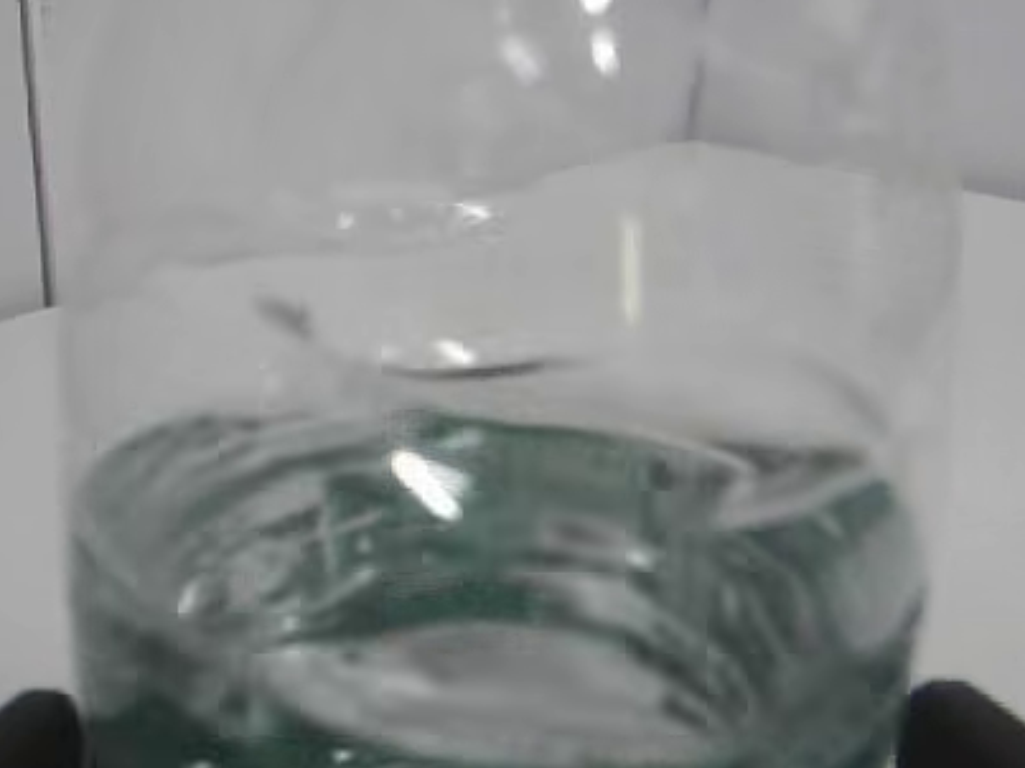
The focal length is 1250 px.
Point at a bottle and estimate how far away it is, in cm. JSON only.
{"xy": [504, 298], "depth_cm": 42.3}
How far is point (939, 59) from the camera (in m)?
0.599
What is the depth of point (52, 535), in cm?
26.4
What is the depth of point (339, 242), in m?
0.469
